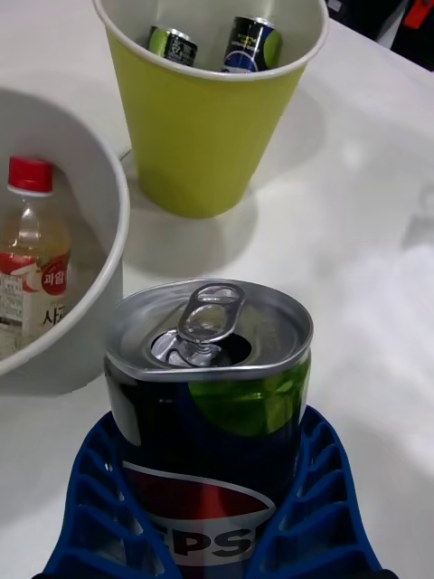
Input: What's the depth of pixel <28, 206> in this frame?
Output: 27.7 cm.
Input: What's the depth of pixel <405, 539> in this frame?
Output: 36.6 cm.
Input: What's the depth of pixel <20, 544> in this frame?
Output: 32.3 cm.
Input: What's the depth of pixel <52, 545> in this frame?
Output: 32.6 cm.
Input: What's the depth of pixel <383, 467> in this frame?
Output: 39.1 cm.
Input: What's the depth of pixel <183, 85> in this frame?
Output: 27.9 cm.
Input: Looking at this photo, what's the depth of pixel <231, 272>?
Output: 45.9 cm.
